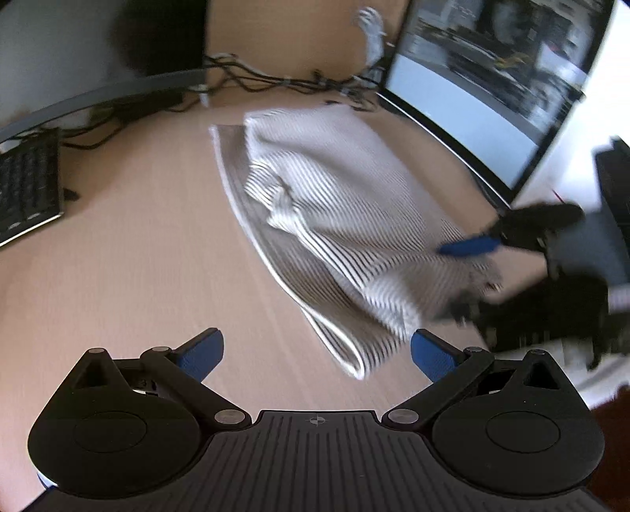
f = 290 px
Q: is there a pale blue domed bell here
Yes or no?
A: No.
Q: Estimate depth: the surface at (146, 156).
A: 29.7cm.
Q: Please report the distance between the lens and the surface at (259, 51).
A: 42.0cm.
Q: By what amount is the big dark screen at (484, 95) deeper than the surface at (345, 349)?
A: 14.0cm.
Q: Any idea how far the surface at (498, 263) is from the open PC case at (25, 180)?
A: Not in frame.
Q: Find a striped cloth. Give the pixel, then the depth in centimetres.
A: (334, 221), 23.7cm
